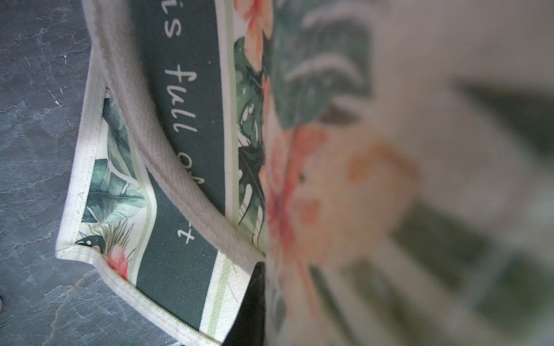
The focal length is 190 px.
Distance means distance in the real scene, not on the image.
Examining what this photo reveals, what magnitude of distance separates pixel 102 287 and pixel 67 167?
0.469 ft

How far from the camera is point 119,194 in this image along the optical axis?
0.701 ft

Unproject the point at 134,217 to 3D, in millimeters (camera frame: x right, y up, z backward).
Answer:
(-154, -51, -210)

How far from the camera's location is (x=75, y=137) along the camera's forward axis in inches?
8.37

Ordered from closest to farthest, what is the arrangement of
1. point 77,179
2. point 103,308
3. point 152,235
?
point 152,235, point 77,179, point 103,308

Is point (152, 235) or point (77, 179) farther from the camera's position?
point (77, 179)

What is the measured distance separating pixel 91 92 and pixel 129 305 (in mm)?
250

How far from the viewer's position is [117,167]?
8.31 inches

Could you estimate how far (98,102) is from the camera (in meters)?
0.21

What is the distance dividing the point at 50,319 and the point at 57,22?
0.31 m

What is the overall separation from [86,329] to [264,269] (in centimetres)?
32.3

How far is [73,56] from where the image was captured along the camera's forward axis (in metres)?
0.20

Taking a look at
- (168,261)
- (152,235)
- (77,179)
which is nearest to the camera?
(168,261)

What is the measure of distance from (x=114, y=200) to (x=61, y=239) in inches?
3.06

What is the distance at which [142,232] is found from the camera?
0.660 feet

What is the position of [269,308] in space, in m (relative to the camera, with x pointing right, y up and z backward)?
(-0.002, -0.047, -0.068)

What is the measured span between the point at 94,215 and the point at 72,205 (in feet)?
0.08

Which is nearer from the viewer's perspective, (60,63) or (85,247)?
(60,63)

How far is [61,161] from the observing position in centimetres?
21.2

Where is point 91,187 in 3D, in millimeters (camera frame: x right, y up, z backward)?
(-209, -20, -219)

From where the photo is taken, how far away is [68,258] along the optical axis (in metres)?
0.23

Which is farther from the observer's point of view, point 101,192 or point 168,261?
point 101,192

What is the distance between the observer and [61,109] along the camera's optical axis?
0.677 ft
